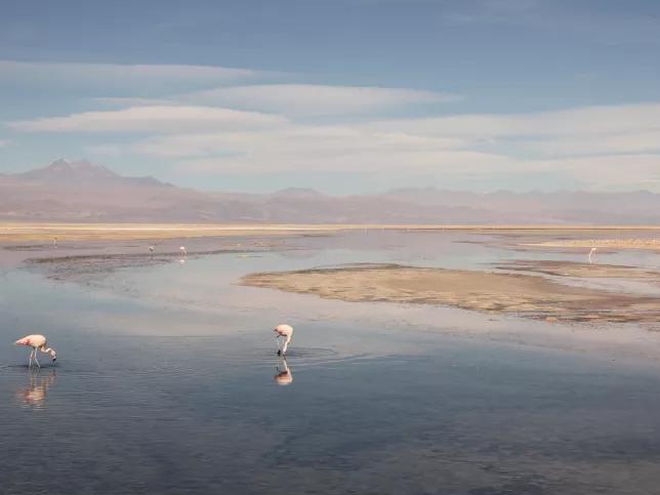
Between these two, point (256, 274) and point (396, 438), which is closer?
point (396, 438)

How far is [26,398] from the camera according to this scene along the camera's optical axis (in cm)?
1717

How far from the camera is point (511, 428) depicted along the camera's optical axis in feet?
49.7

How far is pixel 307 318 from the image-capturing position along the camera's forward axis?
3081cm

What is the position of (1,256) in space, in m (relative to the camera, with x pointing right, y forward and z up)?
(-28.76, 69.42, -0.81)

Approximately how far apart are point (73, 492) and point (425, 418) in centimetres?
713

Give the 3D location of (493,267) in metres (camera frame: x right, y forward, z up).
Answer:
(12.05, 57.73, -1.52)

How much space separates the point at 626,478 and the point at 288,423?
6.22 m

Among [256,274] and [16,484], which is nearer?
[16,484]

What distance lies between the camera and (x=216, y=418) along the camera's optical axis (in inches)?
616

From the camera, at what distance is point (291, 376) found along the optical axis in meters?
19.8

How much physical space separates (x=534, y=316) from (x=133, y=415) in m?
19.7

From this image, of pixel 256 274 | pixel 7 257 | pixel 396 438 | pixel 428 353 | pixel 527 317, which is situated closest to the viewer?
pixel 396 438

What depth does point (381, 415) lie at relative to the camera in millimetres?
16093

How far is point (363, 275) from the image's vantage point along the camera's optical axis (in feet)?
165

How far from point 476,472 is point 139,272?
43.8 m

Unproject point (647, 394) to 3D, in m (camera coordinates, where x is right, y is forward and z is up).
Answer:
(7.26, 17.89, -3.36)

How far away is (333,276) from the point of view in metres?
49.9

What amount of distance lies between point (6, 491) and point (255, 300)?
82.7ft

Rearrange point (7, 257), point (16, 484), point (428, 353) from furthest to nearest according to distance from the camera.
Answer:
point (7, 257), point (428, 353), point (16, 484)

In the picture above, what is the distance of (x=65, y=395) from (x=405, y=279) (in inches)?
1242

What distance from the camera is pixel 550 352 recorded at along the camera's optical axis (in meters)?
23.2
